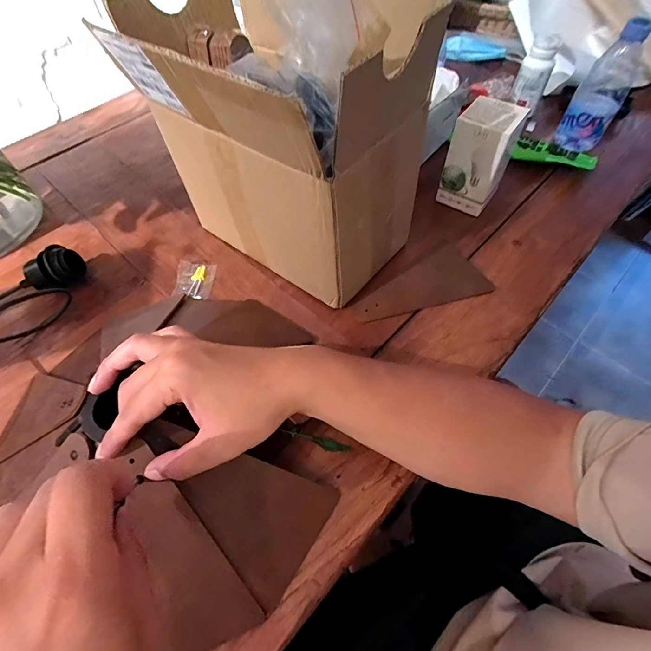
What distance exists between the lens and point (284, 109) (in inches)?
8.99

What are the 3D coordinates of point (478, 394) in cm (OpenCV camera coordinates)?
(12.8, 5.8, 30.0)

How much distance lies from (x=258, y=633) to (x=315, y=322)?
28.6 centimetres

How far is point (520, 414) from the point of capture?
0.964 feet

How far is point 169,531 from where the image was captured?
265mm

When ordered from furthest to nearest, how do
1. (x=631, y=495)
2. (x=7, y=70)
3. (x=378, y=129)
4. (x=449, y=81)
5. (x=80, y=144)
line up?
(x=7, y=70)
(x=80, y=144)
(x=449, y=81)
(x=378, y=129)
(x=631, y=495)

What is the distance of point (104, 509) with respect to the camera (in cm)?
16.2

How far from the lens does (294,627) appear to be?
27.5 centimetres

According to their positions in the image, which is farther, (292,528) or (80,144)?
(80,144)

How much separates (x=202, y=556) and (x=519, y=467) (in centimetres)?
25.8

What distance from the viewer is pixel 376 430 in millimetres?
278

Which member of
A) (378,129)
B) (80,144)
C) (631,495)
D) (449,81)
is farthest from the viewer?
(80,144)

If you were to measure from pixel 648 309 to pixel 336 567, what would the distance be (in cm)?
146.9

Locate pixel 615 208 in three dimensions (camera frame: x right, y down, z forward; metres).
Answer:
(0.414, -0.168, 0.513)

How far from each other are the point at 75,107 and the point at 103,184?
67.1 centimetres

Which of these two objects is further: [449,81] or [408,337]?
[449,81]

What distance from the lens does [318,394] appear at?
26.4cm

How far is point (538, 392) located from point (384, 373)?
3.482 ft

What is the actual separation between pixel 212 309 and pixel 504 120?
415mm

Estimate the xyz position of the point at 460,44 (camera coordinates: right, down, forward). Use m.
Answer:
(0.273, -0.568, 0.727)

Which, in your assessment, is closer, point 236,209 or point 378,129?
point 378,129

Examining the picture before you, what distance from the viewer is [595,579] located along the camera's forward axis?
39.7 cm

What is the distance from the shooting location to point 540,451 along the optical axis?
288mm
